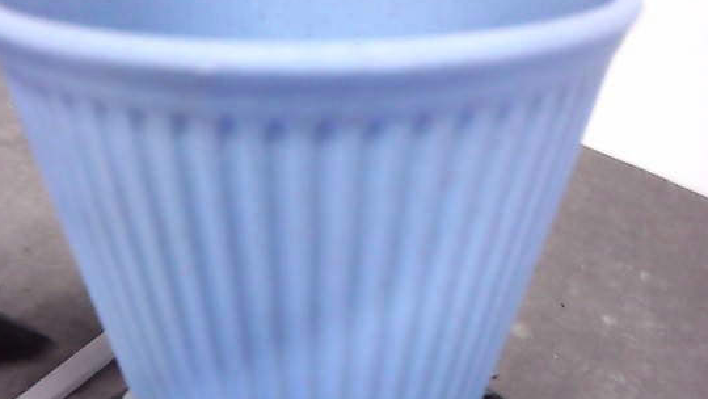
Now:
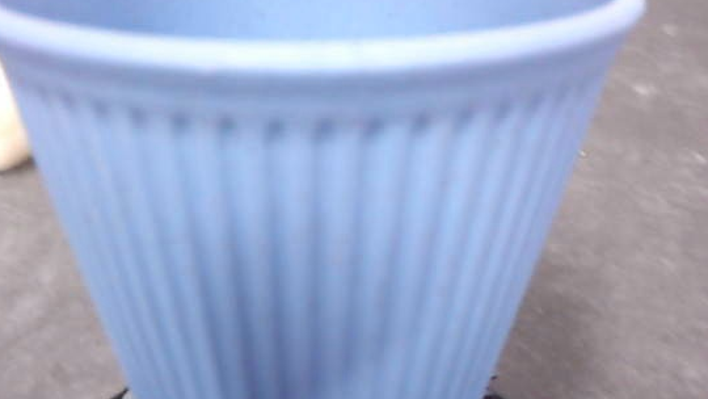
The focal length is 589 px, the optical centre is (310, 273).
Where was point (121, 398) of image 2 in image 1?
on the gripper
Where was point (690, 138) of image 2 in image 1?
[620, 360]
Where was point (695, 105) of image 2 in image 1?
[633, 337]
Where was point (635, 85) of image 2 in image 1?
[602, 312]
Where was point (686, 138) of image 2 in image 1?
[618, 360]
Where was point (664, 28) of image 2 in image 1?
[639, 270]
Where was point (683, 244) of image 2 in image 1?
out of view
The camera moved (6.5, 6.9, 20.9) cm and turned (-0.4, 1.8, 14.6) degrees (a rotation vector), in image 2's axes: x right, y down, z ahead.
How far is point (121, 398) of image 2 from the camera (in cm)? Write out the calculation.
Same point in image 1: it moves with the camera, so can't triangulate
Depth ~ 10.9 cm
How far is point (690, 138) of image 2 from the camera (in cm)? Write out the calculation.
Same point in image 1: (620, 360)
Lens distortion: small
With the camera's turn undone = (620, 360) rotated by (0.4, -1.8, -14.6) degrees = (608, 277)
Shift in y = 277 - 138 = 139 px
Pixels from centre = 277 - 273 = 4 px
Depth = (focal length * move down - pixels from centre * move ahead) / shift = (589 * 6.9 - 4 * 20.9) / 139 = (4064.1 - 83.6) / 139 = 3980.5 / 139 = 28.6 cm
